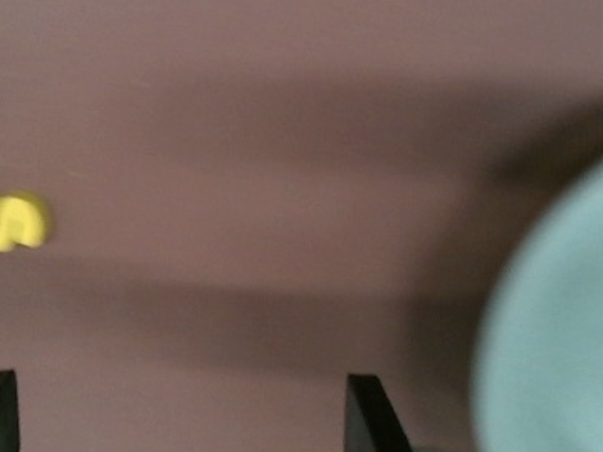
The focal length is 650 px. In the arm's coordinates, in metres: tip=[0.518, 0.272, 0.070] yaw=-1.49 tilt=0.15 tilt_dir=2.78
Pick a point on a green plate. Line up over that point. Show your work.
Green plate: at (578, 311)
Spot straight below the gripper: (211, 270)
Offset right in the image ≈ 0.129 m
Offset up in the image ≈ -0.010 m
Image right, in the arm's axes = (cos(yaw), sin(yaw)) = (cos(-1.49), sin(-1.49)) = (0.081, -0.997)
Image up, in the arm's axes = (-sin(yaw), cos(yaw)) = (0.997, 0.081)
Move = offset right × image right + offset up × image up = 0.129 × (0.081, -0.997) + (-0.010) × (0.997, 0.081) = (0.000, -0.129) m
New position = tip + move = (0.518, 0.272) + (0.000, -0.129) = (0.518, 0.143) m
Length of the move = √(0.000² + (-0.129)²) = 0.129 m
Lined up already (within 0.02 m)? 0.129 ≥ 0.02, so no
